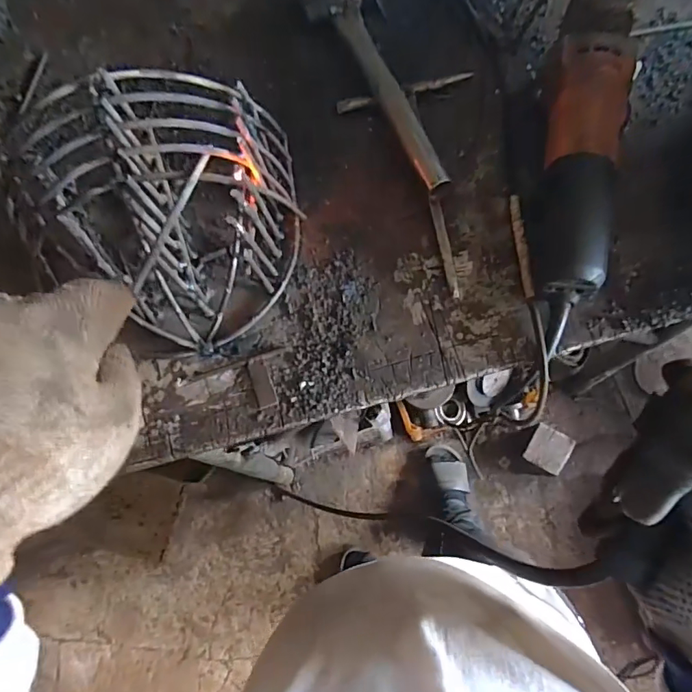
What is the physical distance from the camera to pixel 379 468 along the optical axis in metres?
1.26

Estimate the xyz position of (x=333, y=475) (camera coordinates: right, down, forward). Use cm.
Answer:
(-2.9, 35.0, 127.5)

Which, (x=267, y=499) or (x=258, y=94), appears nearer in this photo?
(x=258, y=94)

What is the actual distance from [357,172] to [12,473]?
16.46 inches

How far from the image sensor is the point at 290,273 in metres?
0.49

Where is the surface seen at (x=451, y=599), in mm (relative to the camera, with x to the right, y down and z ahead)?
(70, 169, 300)

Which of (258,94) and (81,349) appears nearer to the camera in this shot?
(81,349)

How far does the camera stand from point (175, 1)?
588 mm

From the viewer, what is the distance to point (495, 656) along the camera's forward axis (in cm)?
25.7

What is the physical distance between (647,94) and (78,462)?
572 mm

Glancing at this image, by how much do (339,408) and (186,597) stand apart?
1.05 metres

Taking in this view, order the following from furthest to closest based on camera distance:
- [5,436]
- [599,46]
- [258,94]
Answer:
[258,94] > [599,46] > [5,436]

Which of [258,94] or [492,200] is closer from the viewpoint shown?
[492,200]

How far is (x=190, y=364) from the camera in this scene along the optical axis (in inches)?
18.19

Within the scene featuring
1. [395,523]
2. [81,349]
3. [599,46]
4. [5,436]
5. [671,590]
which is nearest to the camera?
[5,436]

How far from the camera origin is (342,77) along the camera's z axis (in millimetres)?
535

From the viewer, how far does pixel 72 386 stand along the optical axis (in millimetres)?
198

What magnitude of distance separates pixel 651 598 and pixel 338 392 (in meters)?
0.28

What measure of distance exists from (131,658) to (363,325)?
47.97 inches

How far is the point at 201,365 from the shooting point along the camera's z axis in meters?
0.46

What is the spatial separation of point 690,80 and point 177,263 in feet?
1.65

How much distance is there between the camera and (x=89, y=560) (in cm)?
129.4

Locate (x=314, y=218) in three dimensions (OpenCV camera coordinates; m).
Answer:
(-0.026, -0.110, 0.502)
